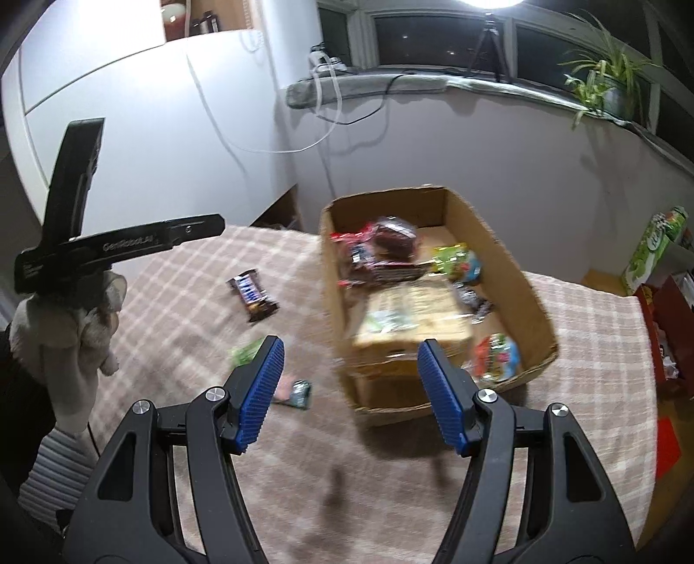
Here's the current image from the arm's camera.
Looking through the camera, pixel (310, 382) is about 224 millimetres away.
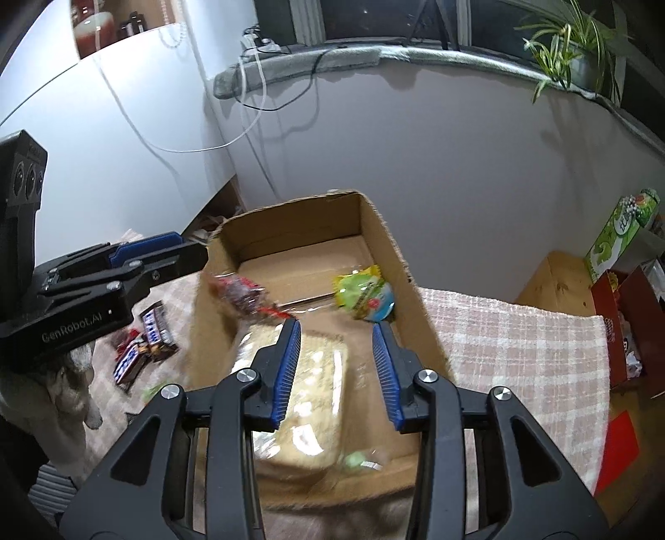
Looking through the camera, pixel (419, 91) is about 391 millimetres away.
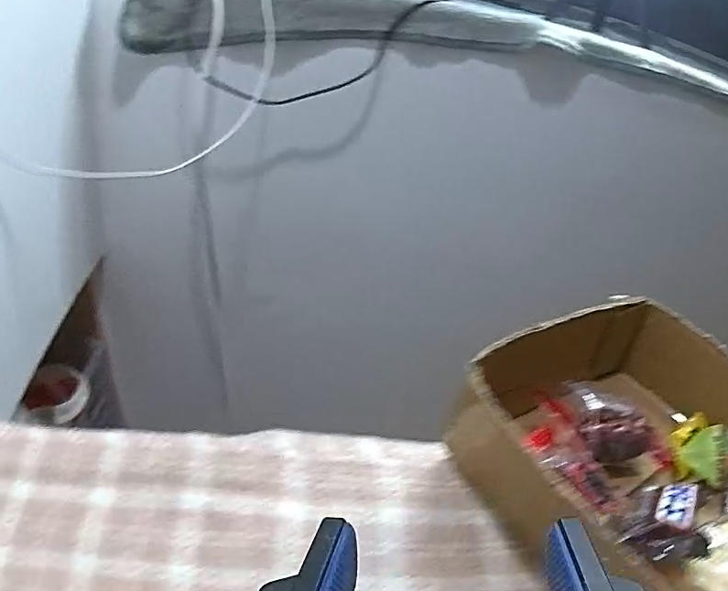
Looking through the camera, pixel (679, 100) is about 547 millimetres away.
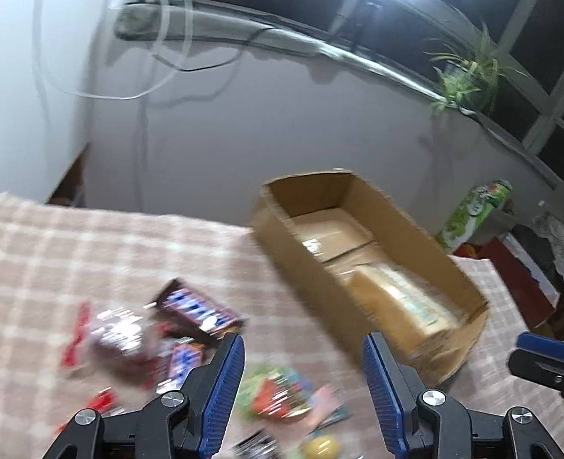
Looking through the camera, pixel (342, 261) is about 353 millimetres away.
